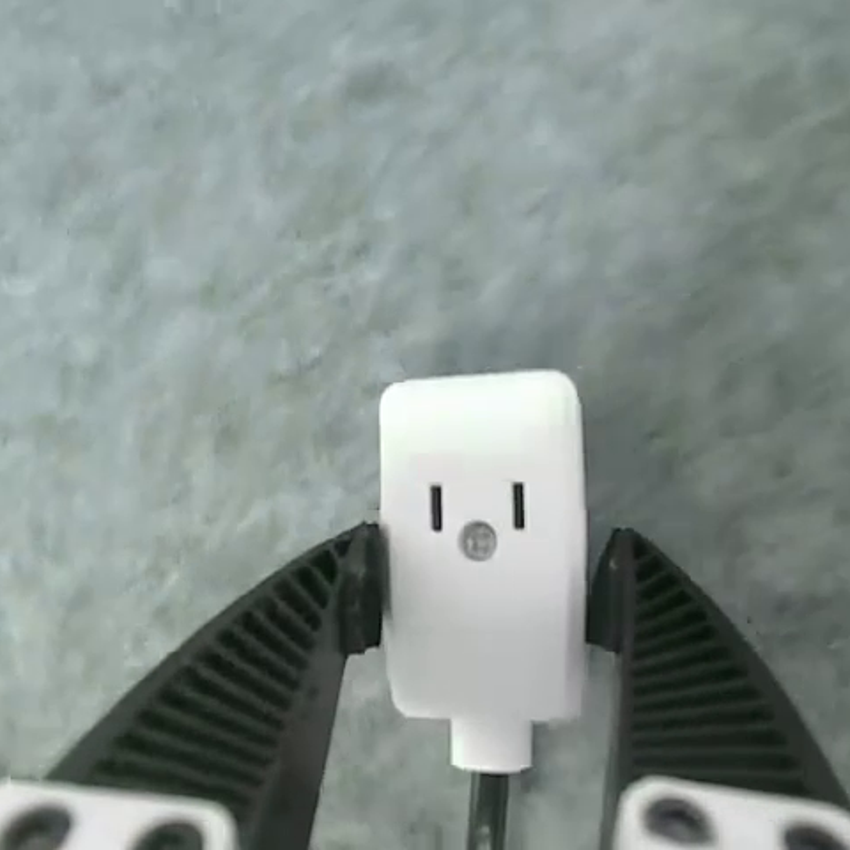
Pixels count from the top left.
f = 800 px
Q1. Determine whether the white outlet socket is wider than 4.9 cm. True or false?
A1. false

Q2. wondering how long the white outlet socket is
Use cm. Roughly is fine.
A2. 6 cm

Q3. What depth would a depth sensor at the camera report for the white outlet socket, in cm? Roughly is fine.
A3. 12 cm

